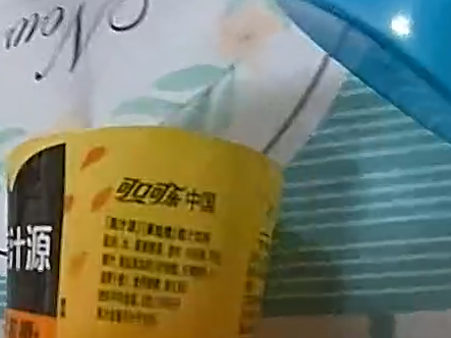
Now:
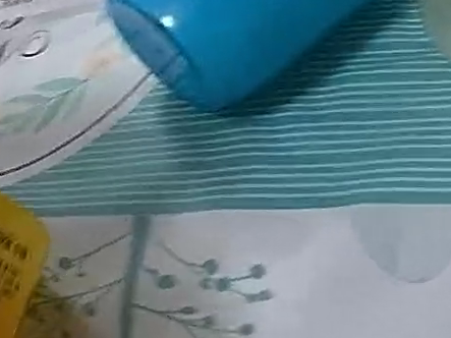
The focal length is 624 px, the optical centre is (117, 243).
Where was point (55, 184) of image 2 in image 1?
hidden
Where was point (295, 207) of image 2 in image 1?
out of view
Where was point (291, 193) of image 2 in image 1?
out of view
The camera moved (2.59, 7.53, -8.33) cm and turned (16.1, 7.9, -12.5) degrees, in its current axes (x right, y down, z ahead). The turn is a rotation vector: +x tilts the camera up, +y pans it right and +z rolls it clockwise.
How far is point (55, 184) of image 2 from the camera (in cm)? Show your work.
In image 1: hidden, so can't triangulate
Depth by eye ≈ 23.9 cm
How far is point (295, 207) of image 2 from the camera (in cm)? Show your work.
In image 1: out of view, so can't triangulate
Depth by eye ≈ 19.4 cm
